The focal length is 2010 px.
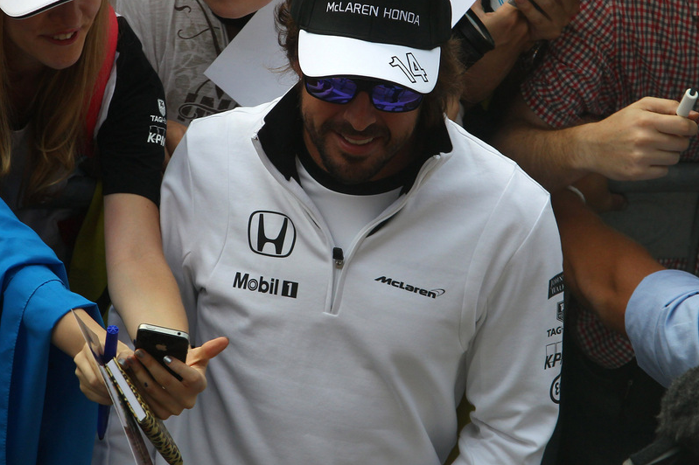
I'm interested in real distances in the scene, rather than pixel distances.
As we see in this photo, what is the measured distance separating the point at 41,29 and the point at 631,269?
6.61 ft

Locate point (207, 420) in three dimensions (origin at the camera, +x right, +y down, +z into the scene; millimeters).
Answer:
(-362, 481, 5145)

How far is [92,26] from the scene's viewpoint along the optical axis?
501 centimetres

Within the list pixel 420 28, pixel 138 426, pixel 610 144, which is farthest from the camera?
pixel 610 144

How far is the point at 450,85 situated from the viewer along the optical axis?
518 cm

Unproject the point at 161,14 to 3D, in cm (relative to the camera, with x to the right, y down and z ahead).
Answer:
(-57, -66, 609)

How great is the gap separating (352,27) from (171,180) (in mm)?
788

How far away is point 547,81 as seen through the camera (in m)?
6.31

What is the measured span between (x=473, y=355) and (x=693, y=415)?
1.22m

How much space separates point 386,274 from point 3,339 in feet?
3.39

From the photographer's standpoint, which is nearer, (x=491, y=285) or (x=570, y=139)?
(x=491, y=285)

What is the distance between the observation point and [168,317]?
469 centimetres

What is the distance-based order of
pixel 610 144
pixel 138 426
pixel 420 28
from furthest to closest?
pixel 610 144 > pixel 420 28 > pixel 138 426

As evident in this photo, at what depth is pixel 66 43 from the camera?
190 inches

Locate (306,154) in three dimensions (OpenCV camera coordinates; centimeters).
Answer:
(-11, -20, 516)

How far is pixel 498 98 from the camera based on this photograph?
21.7 ft

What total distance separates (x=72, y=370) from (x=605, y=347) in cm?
248

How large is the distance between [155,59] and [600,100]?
4.65ft

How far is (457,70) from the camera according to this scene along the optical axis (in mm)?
5273

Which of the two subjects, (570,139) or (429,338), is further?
(570,139)

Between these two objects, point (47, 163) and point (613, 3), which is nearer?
point (47, 163)

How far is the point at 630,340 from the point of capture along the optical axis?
5.74 m

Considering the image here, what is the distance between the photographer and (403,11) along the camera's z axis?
4806 millimetres
